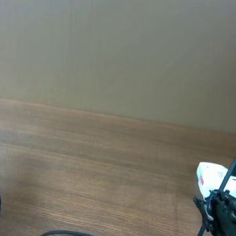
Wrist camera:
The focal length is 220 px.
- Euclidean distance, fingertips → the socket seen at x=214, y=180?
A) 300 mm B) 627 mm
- A
